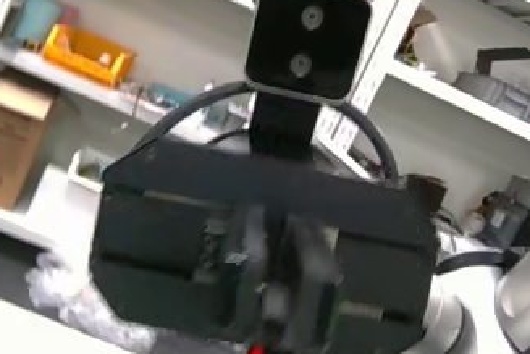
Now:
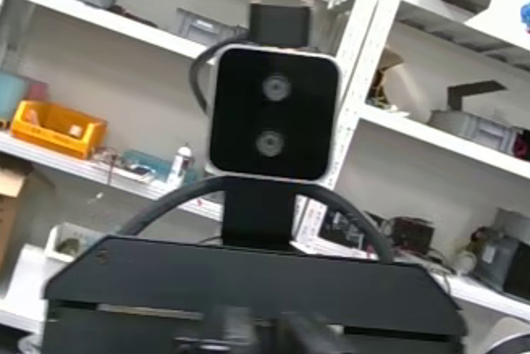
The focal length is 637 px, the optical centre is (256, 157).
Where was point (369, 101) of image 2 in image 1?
[397, 56]
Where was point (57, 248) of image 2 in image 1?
[78, 171]
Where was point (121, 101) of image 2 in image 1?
[152, 33]
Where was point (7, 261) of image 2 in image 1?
[30, 179]
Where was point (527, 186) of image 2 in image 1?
out of view
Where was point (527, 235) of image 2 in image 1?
out of view
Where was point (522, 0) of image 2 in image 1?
out of view
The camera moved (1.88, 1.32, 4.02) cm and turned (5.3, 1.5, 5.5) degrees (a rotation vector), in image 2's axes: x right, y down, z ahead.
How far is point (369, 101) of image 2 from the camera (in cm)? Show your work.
Same point in image 1: (397, 56)
Lens distortion: small
Without the rotation = (397, 56) rotated by (-5.3, -1.5, -5.5) degrees = (371, 104)
Shift in y = 104 - 101 = 3 px, too small to triangulate
Estimated depth ≈ 268.9 cm
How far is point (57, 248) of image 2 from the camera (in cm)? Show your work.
Same point in image 1: (78, 171)
Lens distortion: small
Without the rotation = (78, 171) rotated by (-5.3, -1.5, -5.5) degrees = (64, 249)
Shift in x = 64 - 57 = 7 px, too small to triangulate
Estimated depth ≈ 254.1 cm
